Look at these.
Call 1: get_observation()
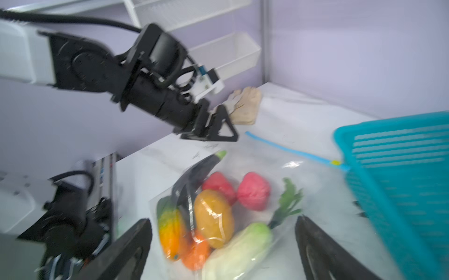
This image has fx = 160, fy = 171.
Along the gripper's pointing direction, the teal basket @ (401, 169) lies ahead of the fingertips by 7.5 in.
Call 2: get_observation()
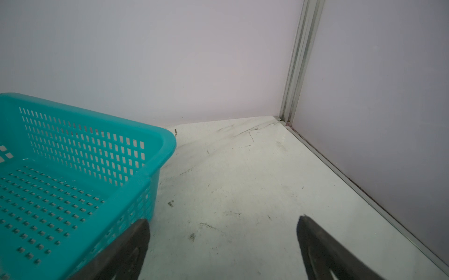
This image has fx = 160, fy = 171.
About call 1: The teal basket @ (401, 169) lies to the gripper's right.
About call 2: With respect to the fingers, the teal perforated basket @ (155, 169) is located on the left.
